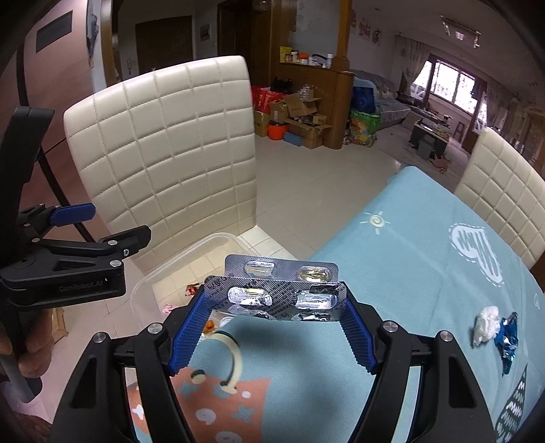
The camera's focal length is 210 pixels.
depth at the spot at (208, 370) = 14.8 cm
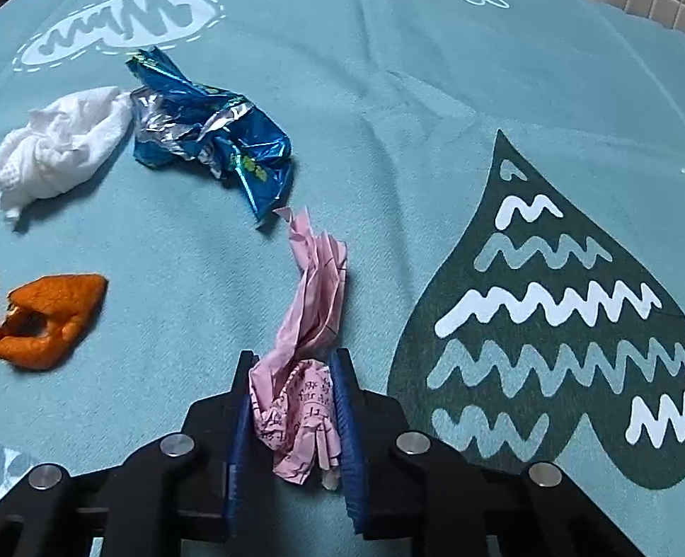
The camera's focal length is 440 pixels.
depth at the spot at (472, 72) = 22.6 cm
